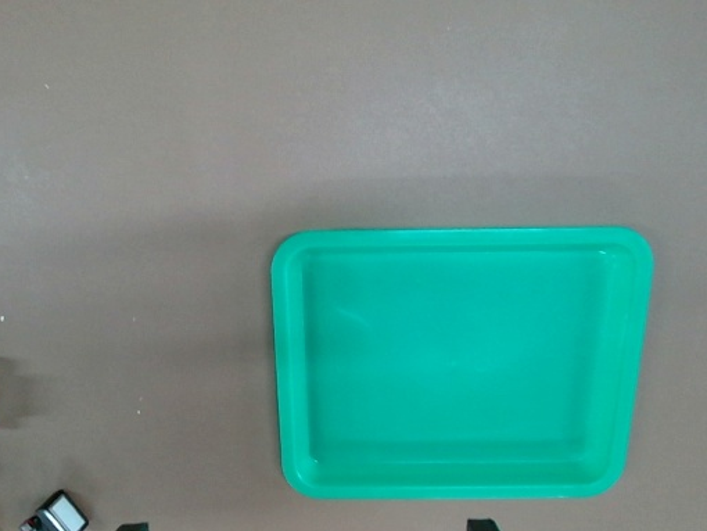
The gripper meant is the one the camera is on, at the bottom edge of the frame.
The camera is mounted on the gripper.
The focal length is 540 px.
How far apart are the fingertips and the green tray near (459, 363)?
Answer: 38 cm
